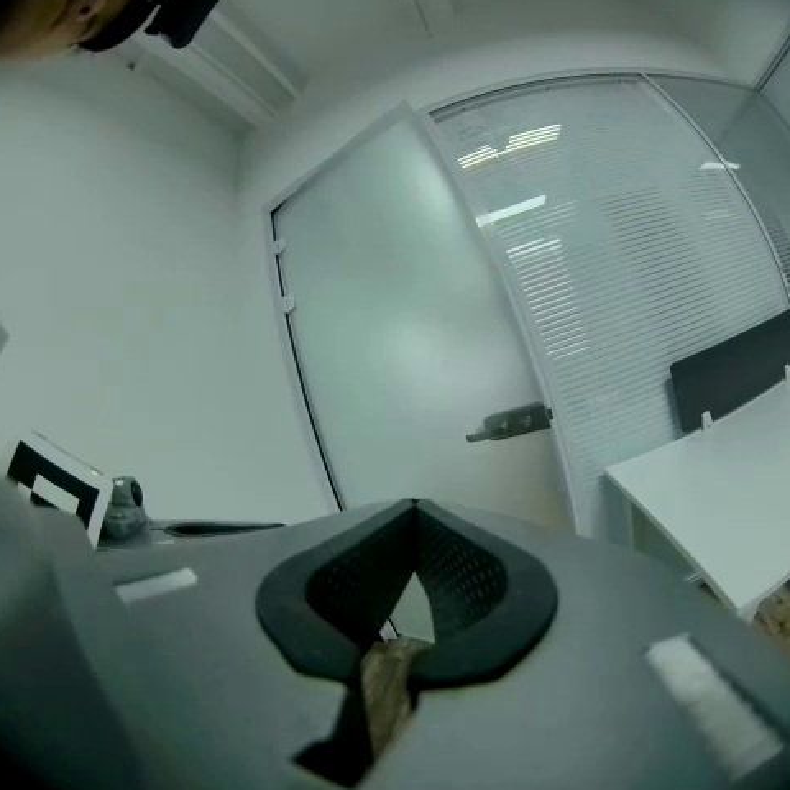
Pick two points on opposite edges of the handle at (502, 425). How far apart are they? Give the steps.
Real size ~ 26.6 cm
Opposite edges: (468, 434), (551, 413)
Apparent size = sqrt((551 - 468)**2 + (434 - 413)**2) = 86 px
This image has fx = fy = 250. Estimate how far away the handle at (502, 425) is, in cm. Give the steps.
Distance from the camera = focal length * real size / apparent size = 250 * 26.6 / 86 = 77.3 cm
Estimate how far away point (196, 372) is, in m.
0.796
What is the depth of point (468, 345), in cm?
78.0
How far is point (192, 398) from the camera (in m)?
0.759
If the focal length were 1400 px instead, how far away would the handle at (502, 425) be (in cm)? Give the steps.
Distance from the camera = focal length * real size / apparent size = 1400 * 26.6 / 86 = 433.0 cm
